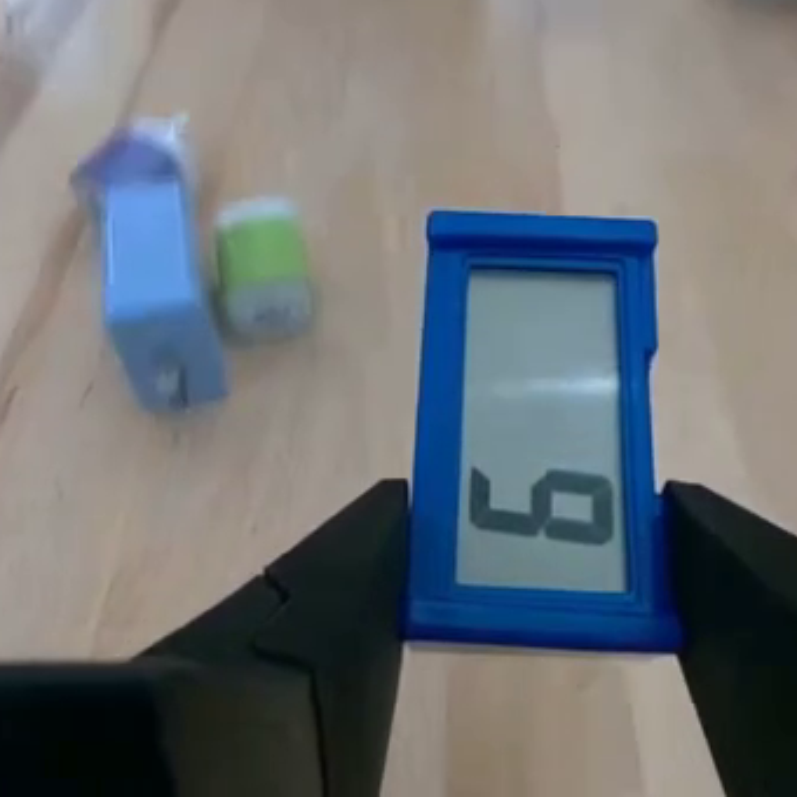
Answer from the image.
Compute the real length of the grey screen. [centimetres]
4.6 cm

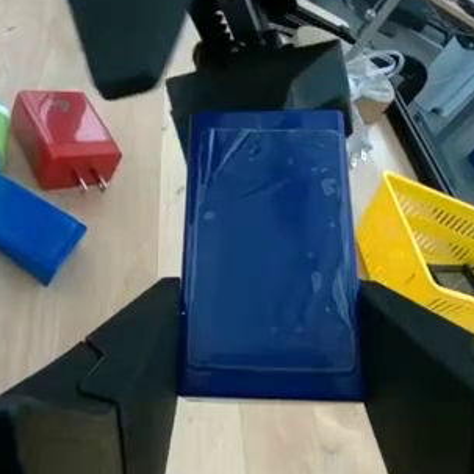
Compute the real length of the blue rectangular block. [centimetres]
6.1 cm

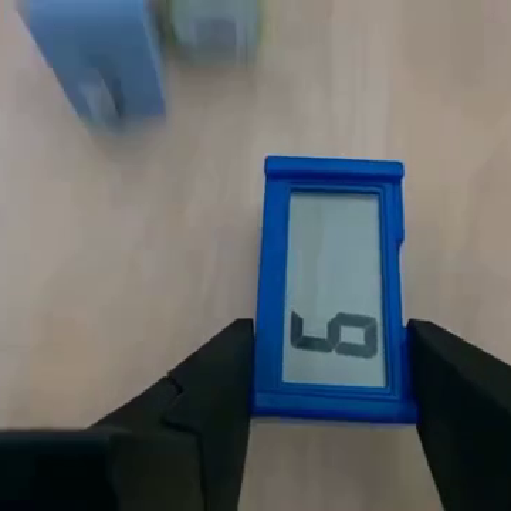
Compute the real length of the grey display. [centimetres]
4.4 cm

